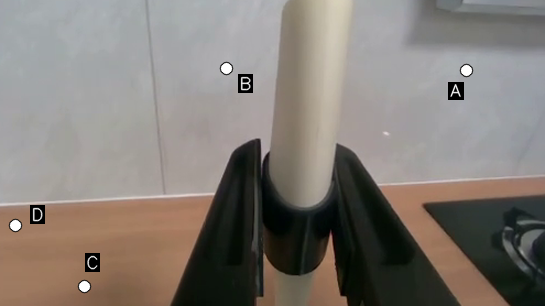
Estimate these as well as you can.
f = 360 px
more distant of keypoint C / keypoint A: keypoint A
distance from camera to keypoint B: 53 centimetres
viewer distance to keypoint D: 52 centimetres
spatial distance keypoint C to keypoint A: 62 centimetres
